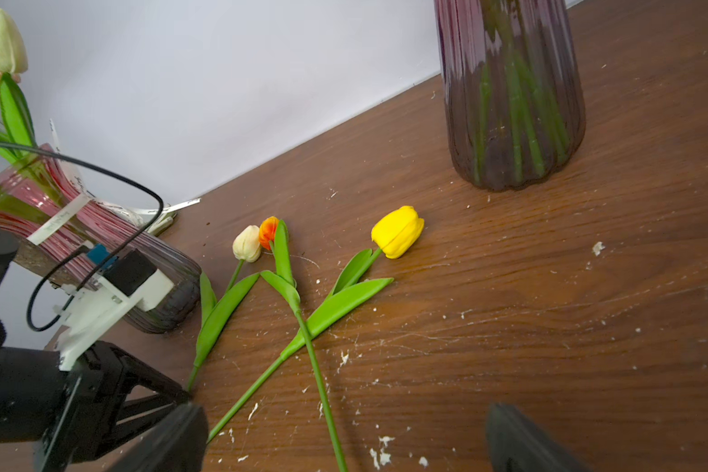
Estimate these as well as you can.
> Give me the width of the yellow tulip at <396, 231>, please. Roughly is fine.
43 mm
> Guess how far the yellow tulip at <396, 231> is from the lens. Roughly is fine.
257 mm
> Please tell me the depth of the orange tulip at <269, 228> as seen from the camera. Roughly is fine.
379 mm
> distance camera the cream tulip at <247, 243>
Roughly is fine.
385 mm
